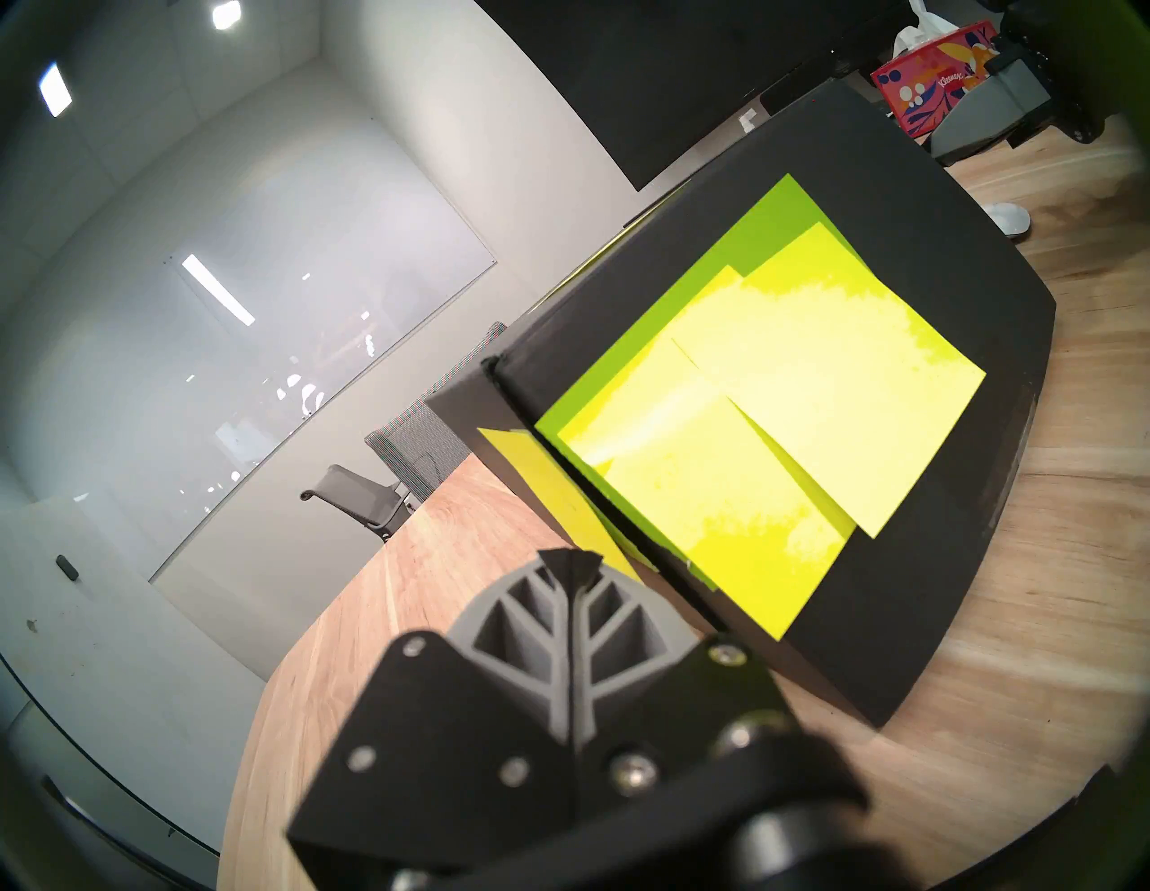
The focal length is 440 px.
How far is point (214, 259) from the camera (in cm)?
208.4
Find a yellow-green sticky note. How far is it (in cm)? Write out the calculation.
Location: (828, 360)
Edge pixels: (745, 277), (931, 458)
Apparent size = sqrt((931 - 745)^2 + (458 - 277)^2) = 260 px
Real size: about 7.5 cm
Distance from the camera = focal length * real size / apparent size = 440 * 7.5 / 260 = 12.7 cm
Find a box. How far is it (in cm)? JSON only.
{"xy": [868, 629], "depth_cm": 11.0}
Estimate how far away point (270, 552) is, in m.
2.252
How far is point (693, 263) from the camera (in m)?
0.128
